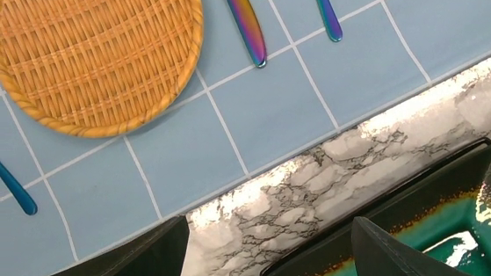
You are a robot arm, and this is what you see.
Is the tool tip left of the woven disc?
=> No
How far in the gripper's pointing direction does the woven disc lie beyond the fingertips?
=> 7.6 in
